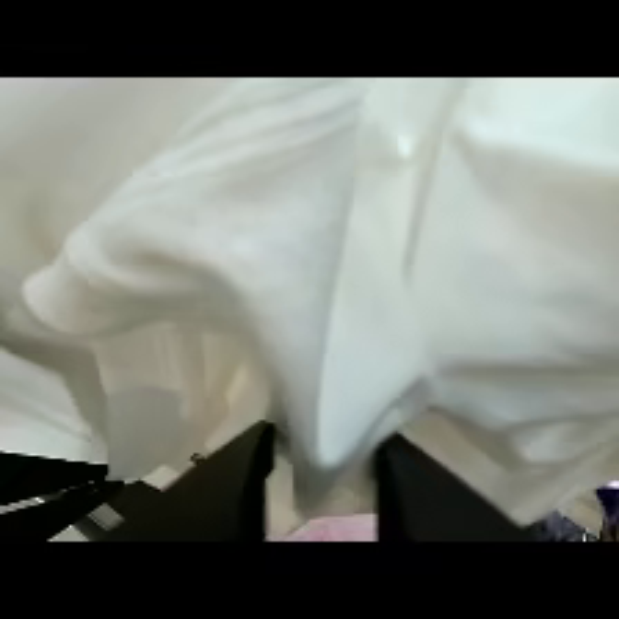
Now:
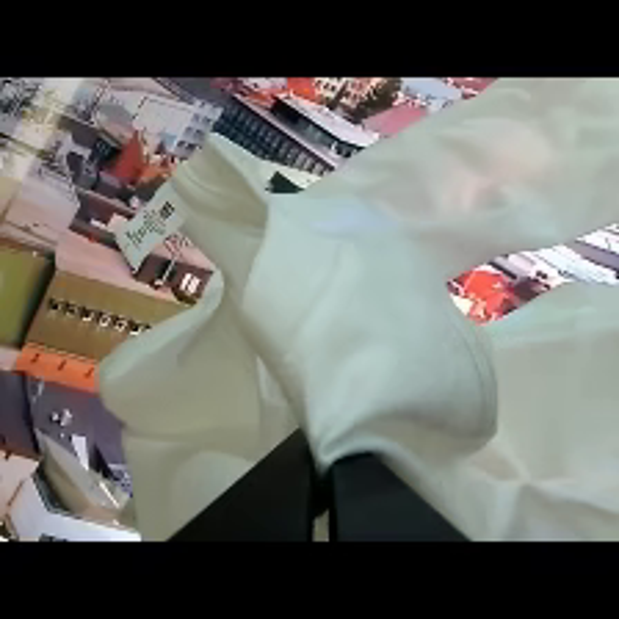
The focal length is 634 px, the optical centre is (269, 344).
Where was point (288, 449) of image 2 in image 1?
on the gripper
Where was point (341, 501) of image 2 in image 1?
on the gripper
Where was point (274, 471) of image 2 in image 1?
on the gripper
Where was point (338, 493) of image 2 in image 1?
on the gripper
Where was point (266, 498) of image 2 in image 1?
on the gripper
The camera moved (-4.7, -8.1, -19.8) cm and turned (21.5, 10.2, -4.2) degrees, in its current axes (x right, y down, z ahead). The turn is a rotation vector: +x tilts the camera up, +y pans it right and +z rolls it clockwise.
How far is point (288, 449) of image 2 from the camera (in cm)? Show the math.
In image 1: it moves with the camera, so can't triangulate
Depth by eye ≈ 14.4 cm
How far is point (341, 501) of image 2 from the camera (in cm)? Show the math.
In image 1: it moves with the camera, so can't triangulate
Depth by eye ≈ 12.1 cm
